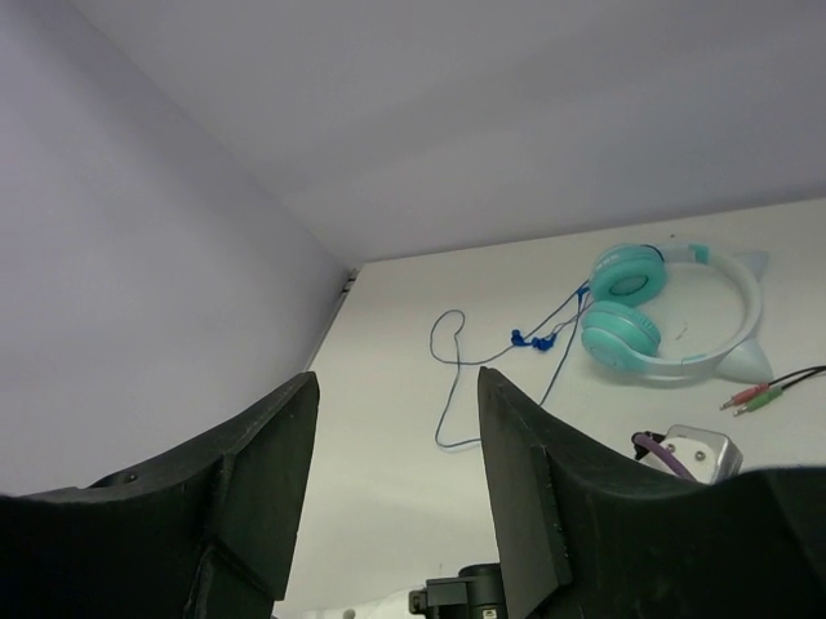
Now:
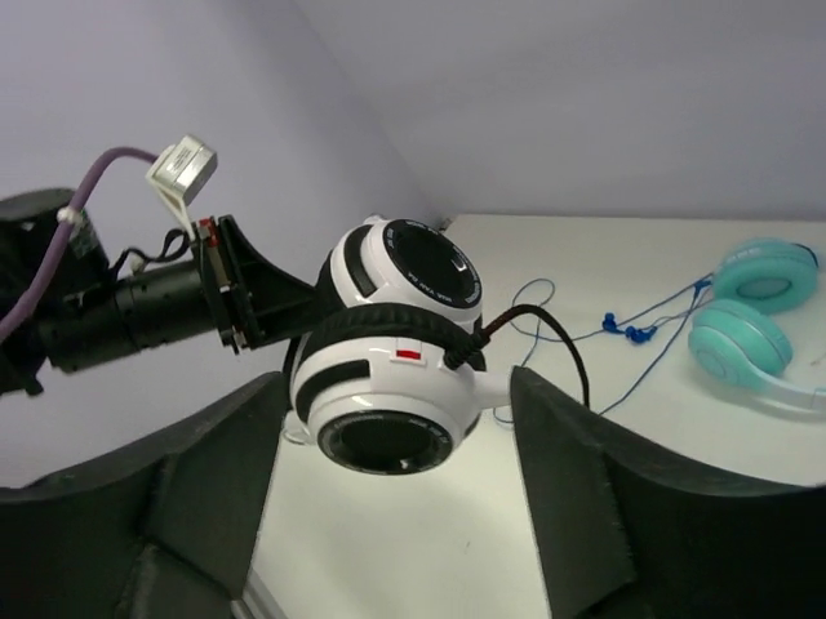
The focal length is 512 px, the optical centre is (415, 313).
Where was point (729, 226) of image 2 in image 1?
[594, 236]
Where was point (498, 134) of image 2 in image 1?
[386, 189]
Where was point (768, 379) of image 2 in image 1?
[647, 360]
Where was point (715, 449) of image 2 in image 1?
[622, 426]
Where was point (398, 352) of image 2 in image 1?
moved
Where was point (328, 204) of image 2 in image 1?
[238, 279]
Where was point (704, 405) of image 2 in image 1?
[606, 392]
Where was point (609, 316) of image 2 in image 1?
[516, 332]
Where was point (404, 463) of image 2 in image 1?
moved
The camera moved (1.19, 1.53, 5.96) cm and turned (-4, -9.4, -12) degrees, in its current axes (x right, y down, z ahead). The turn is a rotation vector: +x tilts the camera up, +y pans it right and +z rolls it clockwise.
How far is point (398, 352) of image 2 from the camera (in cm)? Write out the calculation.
Match in image 1: it moved, so can't triangulate
Depth by eye ≈ 23.4 cm
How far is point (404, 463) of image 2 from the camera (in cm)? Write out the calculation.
Match in image 1: it moved, so can't triangulate
Depth by eye ≈ 26.6 cm
